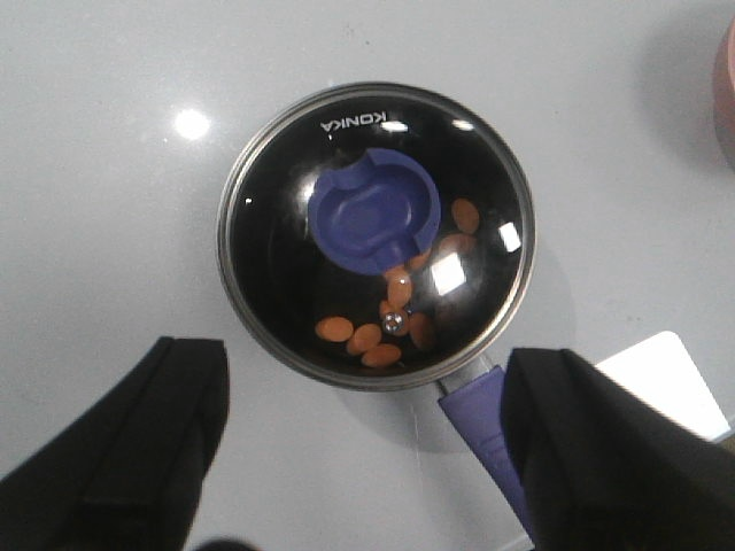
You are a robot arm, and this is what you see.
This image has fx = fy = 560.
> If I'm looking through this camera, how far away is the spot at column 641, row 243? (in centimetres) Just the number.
38.6
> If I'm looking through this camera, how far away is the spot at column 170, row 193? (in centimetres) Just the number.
40.4
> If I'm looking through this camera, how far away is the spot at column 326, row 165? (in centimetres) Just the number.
30.7
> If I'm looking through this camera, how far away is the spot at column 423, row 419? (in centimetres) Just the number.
37.5
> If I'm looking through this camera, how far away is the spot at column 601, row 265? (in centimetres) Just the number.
38.5
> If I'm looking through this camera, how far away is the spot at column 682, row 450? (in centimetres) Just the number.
7.6
